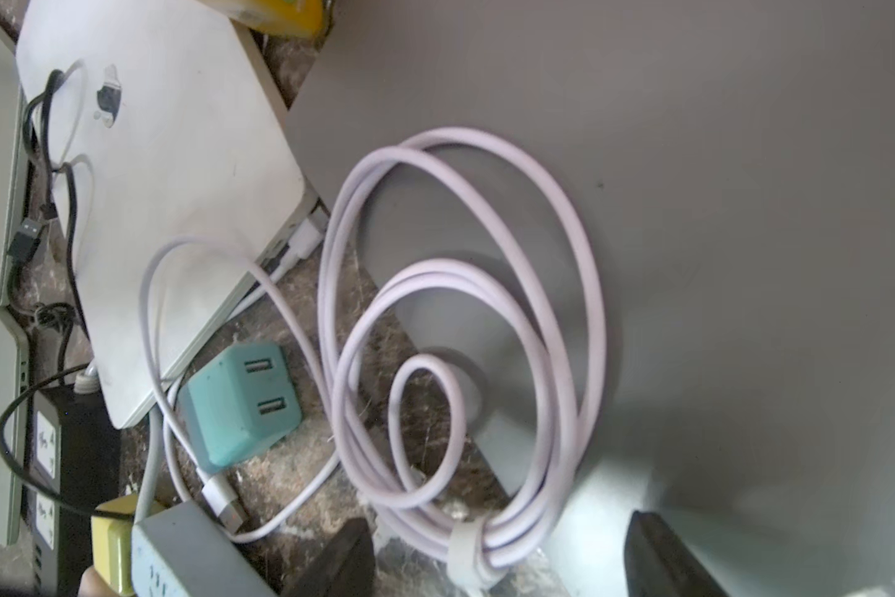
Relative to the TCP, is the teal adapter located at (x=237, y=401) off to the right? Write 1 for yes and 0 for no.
0

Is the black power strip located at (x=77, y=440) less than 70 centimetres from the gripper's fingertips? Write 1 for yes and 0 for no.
1

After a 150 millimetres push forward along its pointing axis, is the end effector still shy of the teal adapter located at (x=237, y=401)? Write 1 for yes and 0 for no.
0

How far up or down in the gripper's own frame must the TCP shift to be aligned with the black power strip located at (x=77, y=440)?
down by 10.9 centimetres

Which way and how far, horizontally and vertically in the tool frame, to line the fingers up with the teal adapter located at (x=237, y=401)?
left by 11.1 centimetres, down by 2.5 centimetres

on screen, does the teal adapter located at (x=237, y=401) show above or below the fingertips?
above

